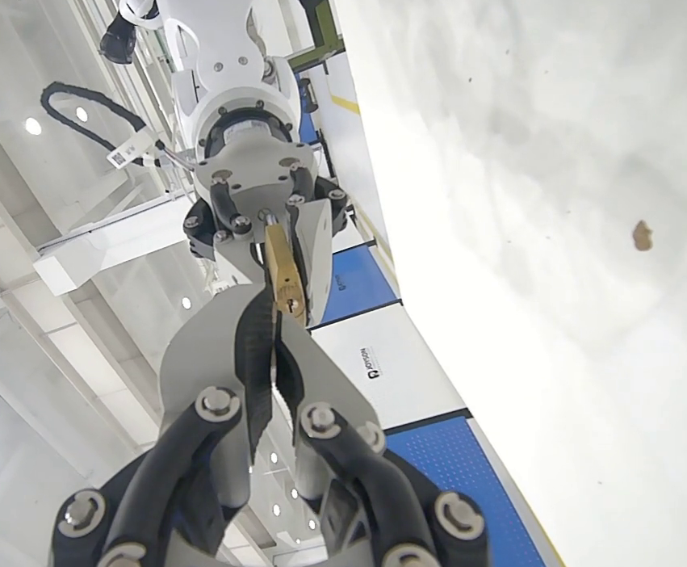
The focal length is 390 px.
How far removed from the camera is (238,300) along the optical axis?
115 mm

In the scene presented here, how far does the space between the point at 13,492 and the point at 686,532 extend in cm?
394.7

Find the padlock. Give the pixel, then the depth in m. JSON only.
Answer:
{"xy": [285, 275], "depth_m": 0.156}

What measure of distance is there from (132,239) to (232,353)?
13.737 ft

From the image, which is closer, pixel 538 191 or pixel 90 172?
pixel 538 191

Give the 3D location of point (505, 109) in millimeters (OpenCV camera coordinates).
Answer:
(102, -110, 269)

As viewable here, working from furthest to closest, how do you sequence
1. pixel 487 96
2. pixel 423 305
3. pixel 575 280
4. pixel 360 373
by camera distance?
1. pixel 360 373
2. pixel 423 305
3. pixel 487 96
4. pixel 575 280

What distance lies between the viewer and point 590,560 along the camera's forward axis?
316 millimetres

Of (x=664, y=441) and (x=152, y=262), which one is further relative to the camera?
(x=152, y=262)

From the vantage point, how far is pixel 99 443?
3.605 metres

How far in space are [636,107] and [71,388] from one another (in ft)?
14.625

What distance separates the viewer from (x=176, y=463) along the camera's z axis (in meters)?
0.070

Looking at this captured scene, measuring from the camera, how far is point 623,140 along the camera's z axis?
186mm

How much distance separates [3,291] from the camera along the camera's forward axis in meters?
3.107

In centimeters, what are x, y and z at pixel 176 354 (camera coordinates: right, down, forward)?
(-4.4, 1.9, 9.6)

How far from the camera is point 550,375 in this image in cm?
30.8

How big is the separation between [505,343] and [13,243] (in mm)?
4081

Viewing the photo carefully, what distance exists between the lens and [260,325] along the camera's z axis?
0.115 m
